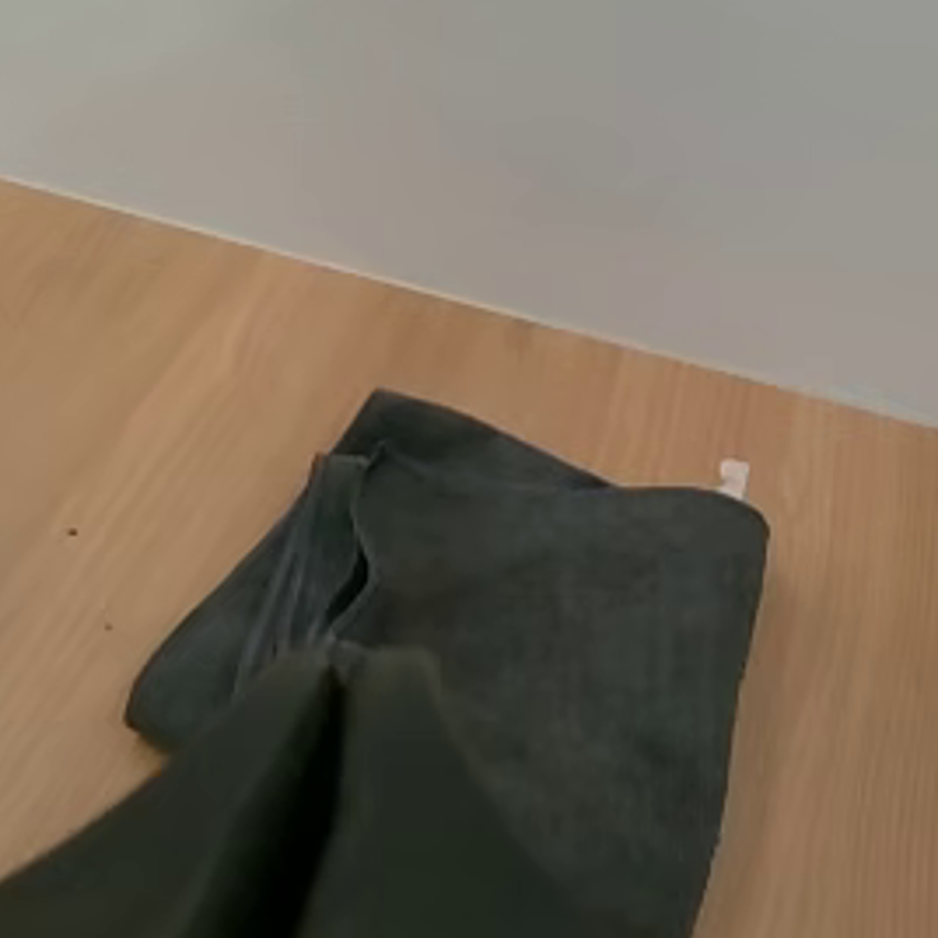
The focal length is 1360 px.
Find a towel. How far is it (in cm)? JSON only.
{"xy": [519, 607], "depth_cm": 48.8}
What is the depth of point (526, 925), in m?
0.069
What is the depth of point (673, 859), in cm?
42.0
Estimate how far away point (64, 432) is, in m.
0.558
